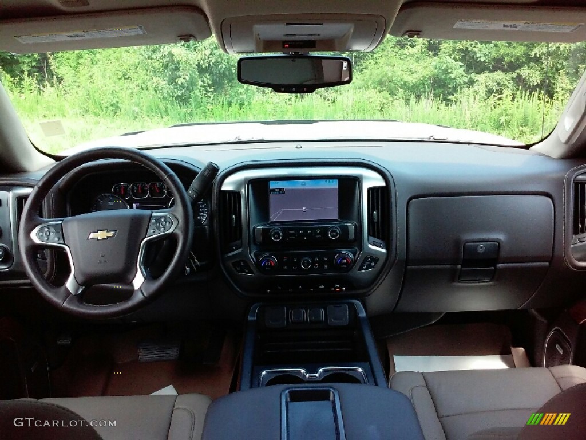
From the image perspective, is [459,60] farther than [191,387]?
No

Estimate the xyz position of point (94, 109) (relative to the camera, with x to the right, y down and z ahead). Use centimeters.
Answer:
(-105, -58, 266)

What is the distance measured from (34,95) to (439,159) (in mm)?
2140

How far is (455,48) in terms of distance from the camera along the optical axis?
2.47 meters

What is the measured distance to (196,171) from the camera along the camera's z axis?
7.96ft

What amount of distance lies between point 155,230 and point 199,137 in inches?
37.8

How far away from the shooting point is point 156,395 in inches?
76.7

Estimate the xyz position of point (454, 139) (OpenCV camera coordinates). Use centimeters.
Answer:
(93, -46, 289)

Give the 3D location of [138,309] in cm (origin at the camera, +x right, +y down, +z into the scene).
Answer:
(-60, 35, 196)

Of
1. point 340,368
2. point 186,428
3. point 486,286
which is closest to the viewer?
point 186,428

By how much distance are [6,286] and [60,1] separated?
150 centimetres

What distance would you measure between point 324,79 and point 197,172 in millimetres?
742

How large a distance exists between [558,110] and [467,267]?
101 centimetres

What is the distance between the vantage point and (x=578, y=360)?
2.66 metres

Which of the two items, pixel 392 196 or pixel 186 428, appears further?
pixel 392 196

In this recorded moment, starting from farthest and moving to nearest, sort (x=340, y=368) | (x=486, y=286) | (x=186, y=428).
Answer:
(x=486, y=286)
(x=340, y=368)
(x=186, y=428)

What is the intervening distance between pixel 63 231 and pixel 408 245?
1.61 meters

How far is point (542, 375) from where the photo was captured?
2.08 metres

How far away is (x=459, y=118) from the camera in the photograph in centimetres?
268

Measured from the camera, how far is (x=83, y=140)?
2.77 meters

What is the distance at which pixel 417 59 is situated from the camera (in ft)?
8.15

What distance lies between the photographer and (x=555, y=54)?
8.43 feet

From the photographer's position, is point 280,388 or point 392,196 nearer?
point 280,388
